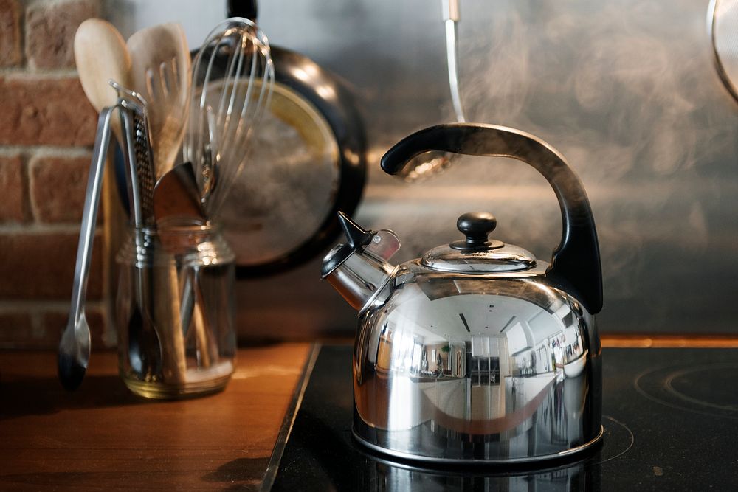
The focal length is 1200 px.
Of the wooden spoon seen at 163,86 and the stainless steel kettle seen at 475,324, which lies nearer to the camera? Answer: the stainless steel kettle
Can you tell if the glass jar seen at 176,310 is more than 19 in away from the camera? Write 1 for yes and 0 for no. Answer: 1
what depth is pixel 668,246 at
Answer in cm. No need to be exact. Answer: 118 cm
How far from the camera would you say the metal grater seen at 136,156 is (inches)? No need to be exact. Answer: 39 in
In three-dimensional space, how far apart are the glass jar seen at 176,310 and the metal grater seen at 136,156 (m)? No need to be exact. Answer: 0.13 m
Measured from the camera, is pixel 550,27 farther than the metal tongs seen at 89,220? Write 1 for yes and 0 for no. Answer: 1
